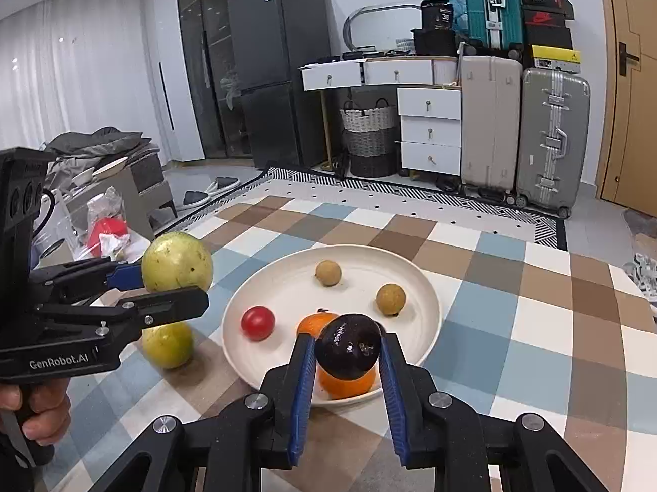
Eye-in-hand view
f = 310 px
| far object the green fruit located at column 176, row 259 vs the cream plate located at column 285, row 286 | the cream plate |
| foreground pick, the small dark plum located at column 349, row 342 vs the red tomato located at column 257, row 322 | the small dark plum |
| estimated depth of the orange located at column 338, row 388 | 22.0 cm |
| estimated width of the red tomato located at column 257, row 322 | 3.5 cm |
